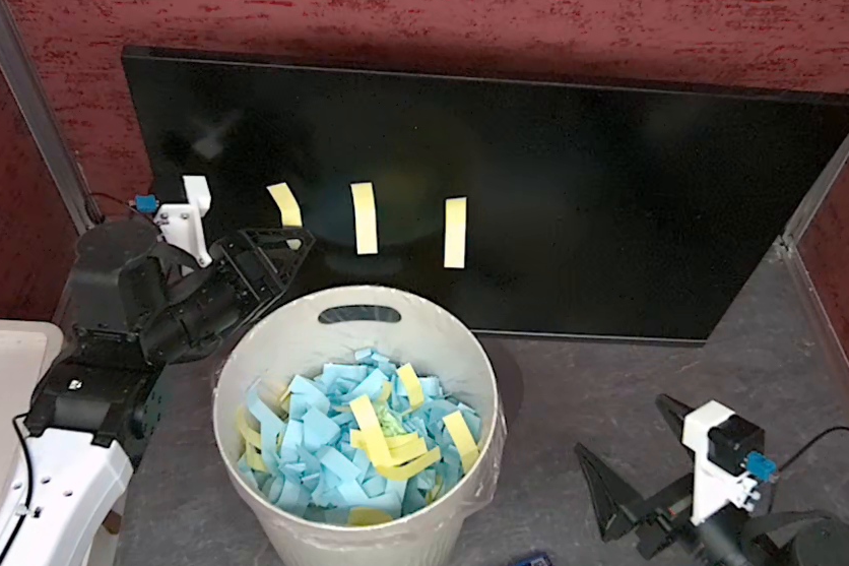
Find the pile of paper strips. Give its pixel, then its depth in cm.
(365, 438), 71.5 cm
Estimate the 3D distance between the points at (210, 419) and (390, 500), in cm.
19.0
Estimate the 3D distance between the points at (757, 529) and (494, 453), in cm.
22.0
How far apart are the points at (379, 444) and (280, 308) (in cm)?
16.7
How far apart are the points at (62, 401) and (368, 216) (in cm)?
31.9
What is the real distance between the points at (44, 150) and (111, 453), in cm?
78.3
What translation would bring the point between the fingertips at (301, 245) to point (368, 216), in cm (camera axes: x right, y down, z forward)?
6.5, -2.7, 0.0
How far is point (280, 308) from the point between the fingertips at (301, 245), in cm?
7.3
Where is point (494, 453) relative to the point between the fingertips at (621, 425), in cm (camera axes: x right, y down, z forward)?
-11.0, 3.0, 2.2
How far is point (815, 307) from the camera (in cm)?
119.8
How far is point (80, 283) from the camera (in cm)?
51.2
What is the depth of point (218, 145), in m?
0.706
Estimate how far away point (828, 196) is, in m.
1.182
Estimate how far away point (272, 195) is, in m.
0.702
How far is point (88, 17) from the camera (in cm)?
98.5
